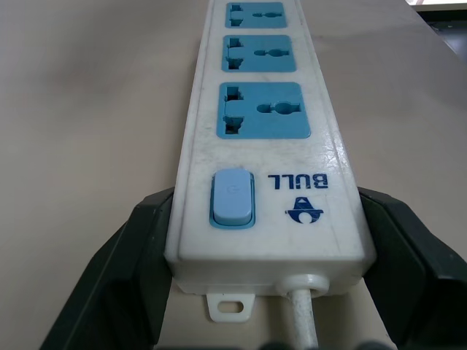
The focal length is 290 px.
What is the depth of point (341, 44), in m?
0.194
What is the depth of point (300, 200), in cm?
8.3
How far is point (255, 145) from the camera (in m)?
0.096
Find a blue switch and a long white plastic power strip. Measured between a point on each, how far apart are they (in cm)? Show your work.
Blue switch: pixel (232, 193), depth ~ 8.1 cm
Long white plastic power strip: pixel (281, 255), depth ~ 7.3 cm
Difference across the image ~ 2.0 cm
Depth difference = 8.1 - 7.3 = 0.8 cm
Distance = sqrt(difference across the image**2 + depth difference**2) = sqrt(2.0**2 + 0.8**2) = 2.2 cm
